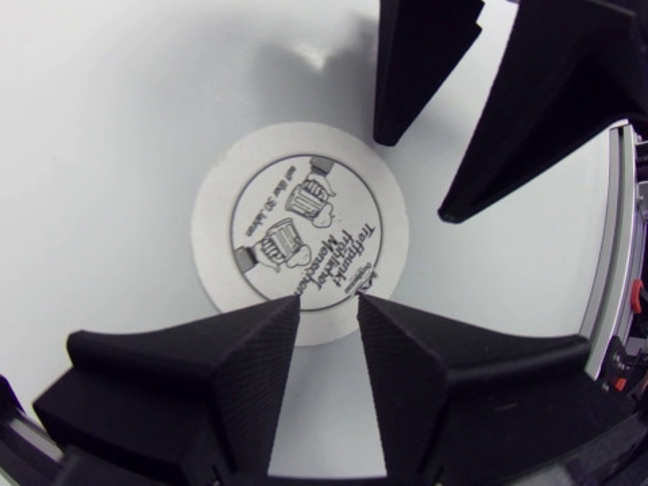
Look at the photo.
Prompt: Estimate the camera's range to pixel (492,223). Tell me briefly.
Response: 0.17 m or so.

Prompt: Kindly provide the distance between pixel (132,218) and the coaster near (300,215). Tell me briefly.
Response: Somewhere around 0.08 m.

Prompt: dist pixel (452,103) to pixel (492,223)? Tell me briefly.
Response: 0.08 m or so.

